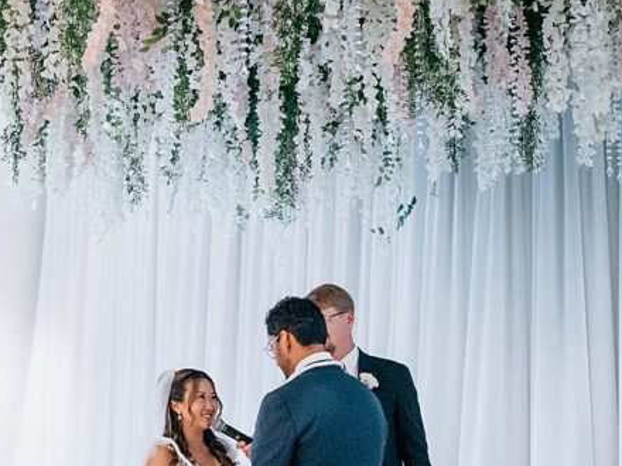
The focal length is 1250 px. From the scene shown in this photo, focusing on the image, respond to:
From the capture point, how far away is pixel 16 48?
12.6 feet

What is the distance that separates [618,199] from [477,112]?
6.07ft

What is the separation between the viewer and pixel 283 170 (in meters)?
4.56

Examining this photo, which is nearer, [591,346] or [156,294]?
[591,346]

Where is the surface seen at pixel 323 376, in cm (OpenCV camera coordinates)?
(3, 41, 362)

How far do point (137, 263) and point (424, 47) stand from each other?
13.2 feet

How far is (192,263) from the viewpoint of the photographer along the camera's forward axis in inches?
293

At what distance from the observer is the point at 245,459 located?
188 inches

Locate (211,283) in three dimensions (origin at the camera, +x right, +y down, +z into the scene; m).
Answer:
(-0.58, 0.29, 7.23)

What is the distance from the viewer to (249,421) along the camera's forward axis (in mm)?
6829

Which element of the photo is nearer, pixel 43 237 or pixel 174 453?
pixel 174 453

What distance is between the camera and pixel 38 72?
4.13 meters

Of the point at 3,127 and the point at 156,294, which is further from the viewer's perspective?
the point at 156,294

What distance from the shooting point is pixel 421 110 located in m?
4.77

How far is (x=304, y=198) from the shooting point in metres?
4.69

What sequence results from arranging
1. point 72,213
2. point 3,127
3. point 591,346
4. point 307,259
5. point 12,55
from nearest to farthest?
point 12,55
point 3,127
point 591,346
point 307,259
point 72,213

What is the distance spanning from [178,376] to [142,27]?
1267mm

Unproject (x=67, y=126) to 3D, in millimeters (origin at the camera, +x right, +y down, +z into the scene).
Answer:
(-850, -375, 4346)

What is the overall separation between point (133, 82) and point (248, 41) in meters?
0.39

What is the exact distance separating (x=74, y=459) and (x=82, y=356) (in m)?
0.67

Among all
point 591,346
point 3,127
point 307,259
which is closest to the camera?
point 3,127

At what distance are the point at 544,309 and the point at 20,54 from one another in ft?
9.33

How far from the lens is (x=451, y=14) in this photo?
3981 millimetres
